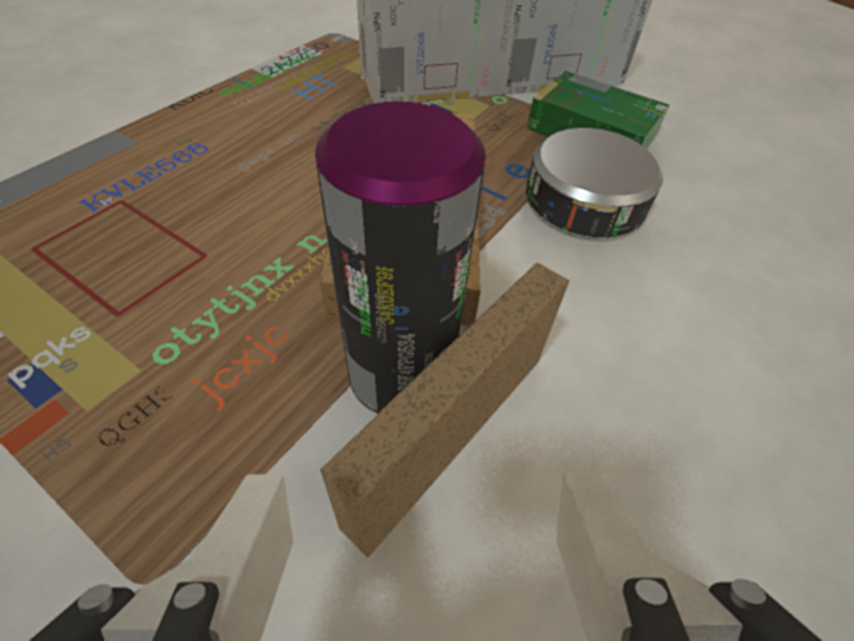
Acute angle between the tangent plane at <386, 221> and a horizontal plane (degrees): 90
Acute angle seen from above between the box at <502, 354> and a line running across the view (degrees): 49
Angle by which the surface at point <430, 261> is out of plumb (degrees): 0
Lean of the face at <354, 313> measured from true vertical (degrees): 0
